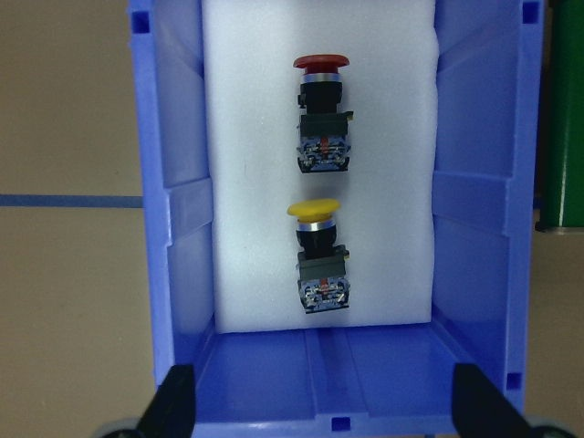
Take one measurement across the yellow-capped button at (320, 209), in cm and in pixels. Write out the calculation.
Physical size ≈ 3.2 cm
Opposite edges: (290, 214), (339, 207)
Apparent size = √((339 − 290)² + (214 − 207)²) = 49 px
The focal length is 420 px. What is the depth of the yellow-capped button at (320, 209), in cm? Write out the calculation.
Distance from the camera = focal length × physical size / apparent size = 420 × 3.2 / 49 = 27.4 cm
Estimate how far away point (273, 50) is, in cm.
28.3
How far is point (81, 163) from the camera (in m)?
0.324
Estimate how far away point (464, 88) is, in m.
0.247
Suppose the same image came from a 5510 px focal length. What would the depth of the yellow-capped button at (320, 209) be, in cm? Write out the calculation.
Distance from the camera = focal length × physical size / apparent size = 5510 × 3.2 / 49 = 359.8 cm
